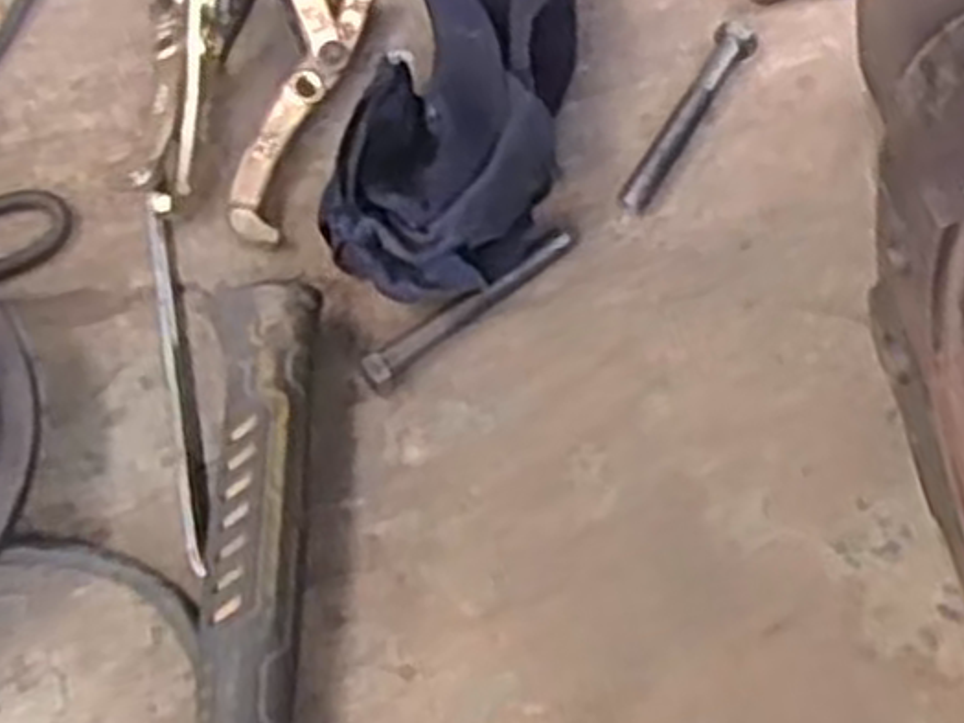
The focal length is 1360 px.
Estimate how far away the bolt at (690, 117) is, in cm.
56.0
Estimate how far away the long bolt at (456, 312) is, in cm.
51.8
